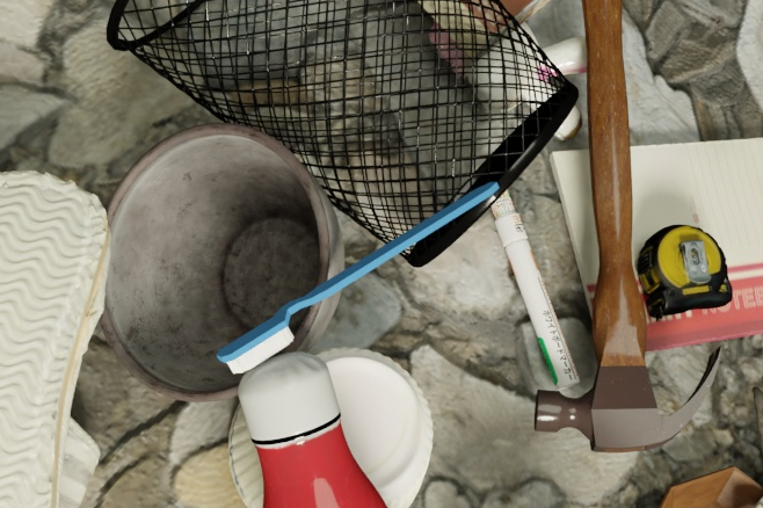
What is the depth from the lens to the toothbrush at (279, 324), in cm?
52.5
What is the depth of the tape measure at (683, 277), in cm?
72.1
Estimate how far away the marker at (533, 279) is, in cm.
69.5
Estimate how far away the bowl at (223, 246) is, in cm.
57.8
